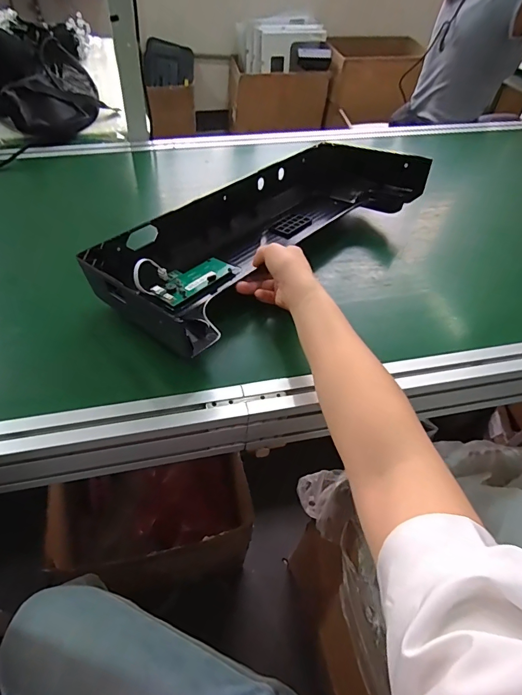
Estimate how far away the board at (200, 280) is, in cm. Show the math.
Edge pixels: (158, 298), (224, 261)
Real size ~ 10.1 cm
Apparent size = sqrt((224 - 158)**2 + (298 - 261)**2) = 76 px
Focal length ~ 390 px
Distance = focal length * real size / apparent size = 390 * 10.1 / 76 = 51.8 cm
